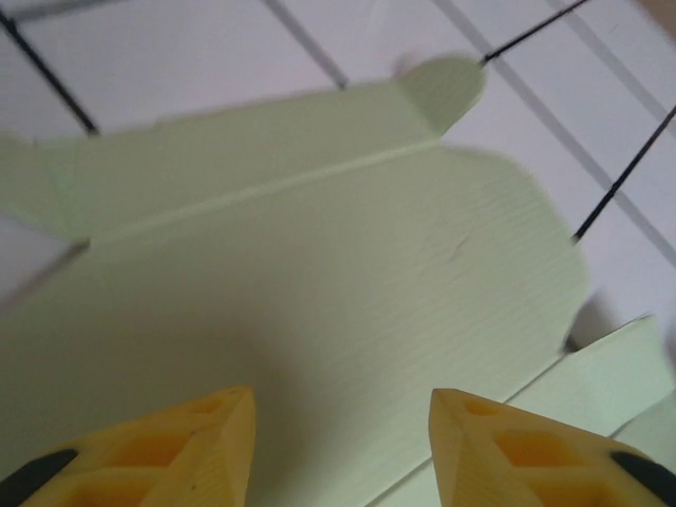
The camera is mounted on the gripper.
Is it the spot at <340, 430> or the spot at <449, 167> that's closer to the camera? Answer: the spot at <340, 430>
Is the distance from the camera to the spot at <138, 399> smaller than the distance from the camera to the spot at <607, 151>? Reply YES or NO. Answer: YES
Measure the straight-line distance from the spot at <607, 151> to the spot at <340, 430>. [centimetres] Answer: 22.3 centimeters
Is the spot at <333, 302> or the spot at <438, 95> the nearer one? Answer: the spot at <333, 302>
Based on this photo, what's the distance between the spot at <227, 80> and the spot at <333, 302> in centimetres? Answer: 9.8 centimeters
